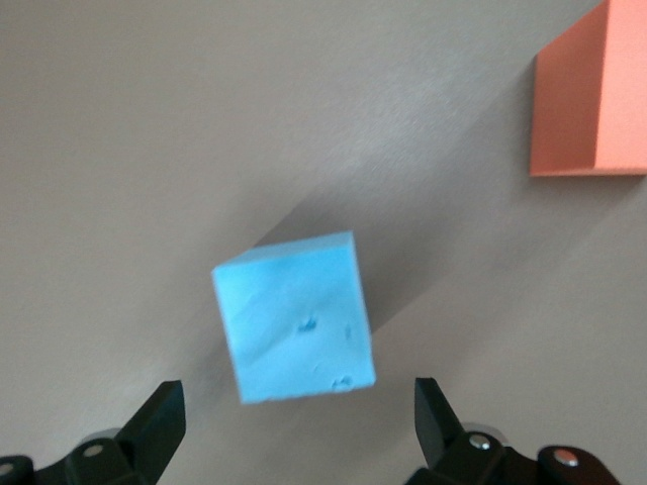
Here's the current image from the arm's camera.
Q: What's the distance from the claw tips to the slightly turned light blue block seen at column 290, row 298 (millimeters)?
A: 37 mm.
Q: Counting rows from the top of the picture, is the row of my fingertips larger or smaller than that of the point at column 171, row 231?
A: Larger.
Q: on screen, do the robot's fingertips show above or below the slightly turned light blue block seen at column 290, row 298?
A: Below.
